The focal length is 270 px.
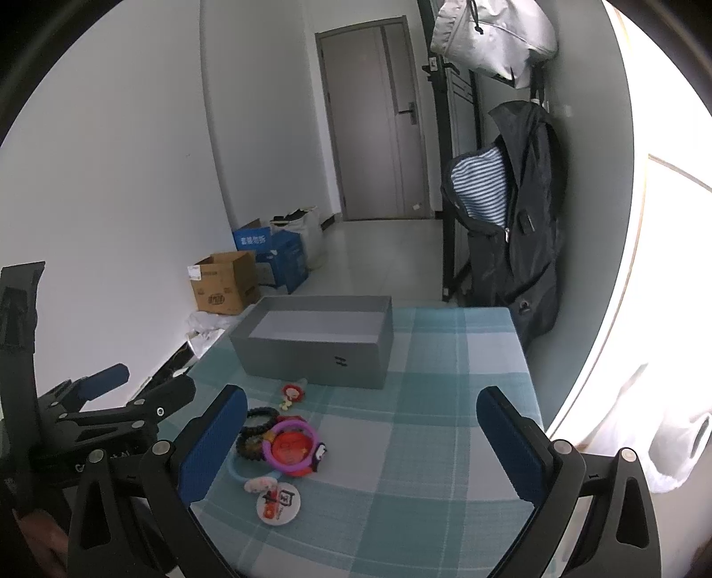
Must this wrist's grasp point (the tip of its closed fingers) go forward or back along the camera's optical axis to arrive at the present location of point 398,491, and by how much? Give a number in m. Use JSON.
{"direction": "forward", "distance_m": 0.053}

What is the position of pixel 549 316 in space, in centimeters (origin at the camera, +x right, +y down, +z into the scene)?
(33.3, 1.5, 41.2)

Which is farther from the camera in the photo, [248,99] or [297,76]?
[297,76]

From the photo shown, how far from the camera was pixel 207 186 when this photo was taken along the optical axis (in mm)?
1056

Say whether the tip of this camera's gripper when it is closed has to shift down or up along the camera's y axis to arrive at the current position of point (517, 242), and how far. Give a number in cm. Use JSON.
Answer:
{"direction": "up", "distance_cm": 14.2}

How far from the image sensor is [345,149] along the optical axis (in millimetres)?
2215

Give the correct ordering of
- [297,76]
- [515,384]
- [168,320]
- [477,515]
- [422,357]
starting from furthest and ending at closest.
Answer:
[297,76] → [168,320] → [422,357] → [515,384] → [477,515]

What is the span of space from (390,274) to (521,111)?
1.21 metres

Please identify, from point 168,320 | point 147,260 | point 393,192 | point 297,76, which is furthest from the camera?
point 393,192

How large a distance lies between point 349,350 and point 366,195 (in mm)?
2420

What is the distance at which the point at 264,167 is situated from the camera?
58.75 inches

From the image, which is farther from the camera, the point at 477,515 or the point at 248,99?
the point at 248,99

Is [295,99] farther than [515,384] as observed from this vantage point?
Yes

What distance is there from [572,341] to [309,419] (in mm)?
403

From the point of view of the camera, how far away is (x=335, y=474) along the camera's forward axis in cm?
20.3

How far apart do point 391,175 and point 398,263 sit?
3.703ft

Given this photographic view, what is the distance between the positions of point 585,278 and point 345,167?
242.5 centimetres

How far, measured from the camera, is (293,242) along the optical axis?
139.2 cm

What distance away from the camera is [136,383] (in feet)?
2.51

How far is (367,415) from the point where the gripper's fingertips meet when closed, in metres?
0.15

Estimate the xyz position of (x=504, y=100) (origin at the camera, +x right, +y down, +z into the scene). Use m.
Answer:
(0.460, -0.678, 0.615)

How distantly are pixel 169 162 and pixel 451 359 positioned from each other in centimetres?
124.9

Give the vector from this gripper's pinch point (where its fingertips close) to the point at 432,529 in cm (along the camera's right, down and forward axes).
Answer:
(5.0, 12.7, 2.0)

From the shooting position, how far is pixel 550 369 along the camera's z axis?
0.42 metres

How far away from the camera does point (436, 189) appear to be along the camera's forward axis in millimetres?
2200

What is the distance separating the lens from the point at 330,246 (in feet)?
6.59

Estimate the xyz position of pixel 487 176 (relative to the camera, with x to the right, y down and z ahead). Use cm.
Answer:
(19.9, -21.2, 37.3)
